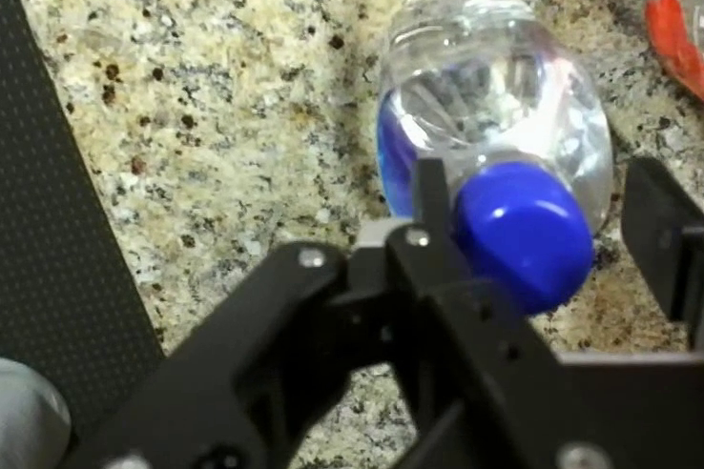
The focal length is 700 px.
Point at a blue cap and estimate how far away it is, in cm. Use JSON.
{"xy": [524, 239], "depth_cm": 14.1}
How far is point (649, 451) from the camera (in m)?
0.081
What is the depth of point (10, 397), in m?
1.443
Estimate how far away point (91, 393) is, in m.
1.553
